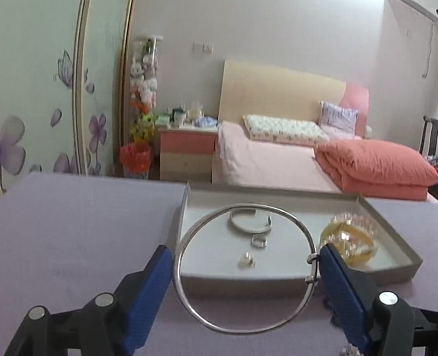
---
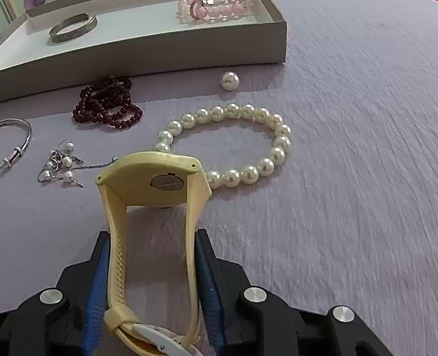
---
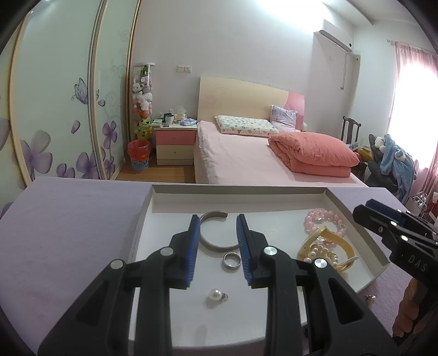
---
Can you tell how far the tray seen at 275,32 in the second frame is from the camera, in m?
Around 0.2 m.

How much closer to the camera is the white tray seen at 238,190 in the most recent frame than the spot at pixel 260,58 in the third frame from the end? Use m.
1.8 m.

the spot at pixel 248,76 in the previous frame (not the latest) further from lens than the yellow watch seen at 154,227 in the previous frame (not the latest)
Yes.

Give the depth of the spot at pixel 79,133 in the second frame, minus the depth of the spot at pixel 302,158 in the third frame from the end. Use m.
-1.4 m.

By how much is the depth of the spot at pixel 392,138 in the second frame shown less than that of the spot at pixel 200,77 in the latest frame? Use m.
1.6 m.

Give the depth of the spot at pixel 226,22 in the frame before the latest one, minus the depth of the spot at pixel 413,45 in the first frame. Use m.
-1.7 m.

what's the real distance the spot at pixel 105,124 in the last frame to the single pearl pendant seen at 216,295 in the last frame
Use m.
Around 1.6 m.

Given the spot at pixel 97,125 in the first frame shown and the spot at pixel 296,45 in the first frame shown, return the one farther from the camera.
The spot at pixel 296,45 in the first frame shown.

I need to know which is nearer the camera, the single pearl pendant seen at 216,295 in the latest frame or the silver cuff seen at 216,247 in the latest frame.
The single pearl pendant.

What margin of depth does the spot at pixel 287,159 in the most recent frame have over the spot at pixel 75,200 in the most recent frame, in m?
Around 1.0 m.

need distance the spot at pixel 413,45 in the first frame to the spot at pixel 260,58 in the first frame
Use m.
Around 1.9 m.

